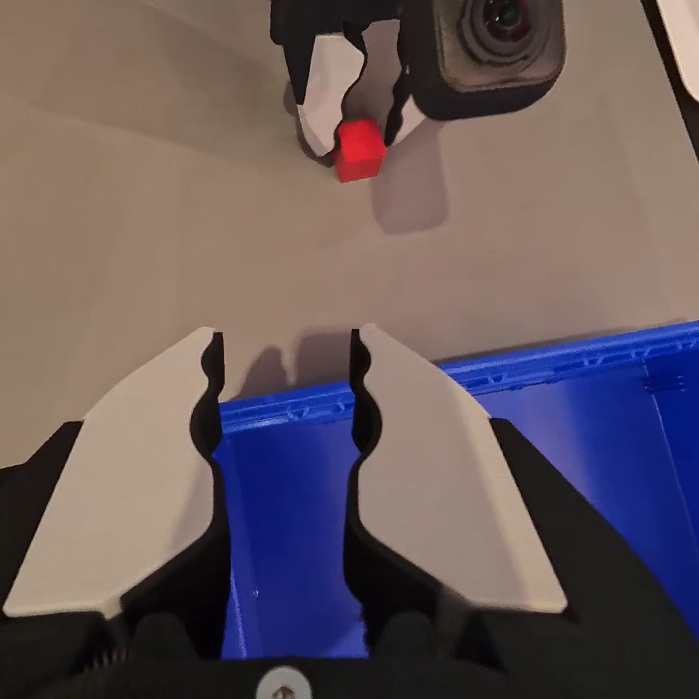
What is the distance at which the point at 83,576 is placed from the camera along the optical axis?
61 mm

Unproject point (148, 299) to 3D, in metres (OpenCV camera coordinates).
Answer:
(-0.126, -0.030, 0.286)

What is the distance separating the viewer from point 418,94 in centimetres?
15.9

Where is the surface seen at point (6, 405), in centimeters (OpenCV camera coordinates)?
(-20.4, 3.3, 26.2)

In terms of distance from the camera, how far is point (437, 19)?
14.5 centimetres

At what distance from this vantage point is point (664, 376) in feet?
1.04

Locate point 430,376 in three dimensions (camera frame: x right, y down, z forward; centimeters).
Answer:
(1.6, 0.6, 11.0)

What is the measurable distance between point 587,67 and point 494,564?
0.39 metres

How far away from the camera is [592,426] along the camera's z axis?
0.32 m

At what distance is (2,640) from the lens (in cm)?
5.3

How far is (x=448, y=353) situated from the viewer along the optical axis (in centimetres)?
31.3

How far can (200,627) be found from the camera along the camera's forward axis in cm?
25.3

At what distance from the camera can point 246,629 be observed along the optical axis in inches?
10.27
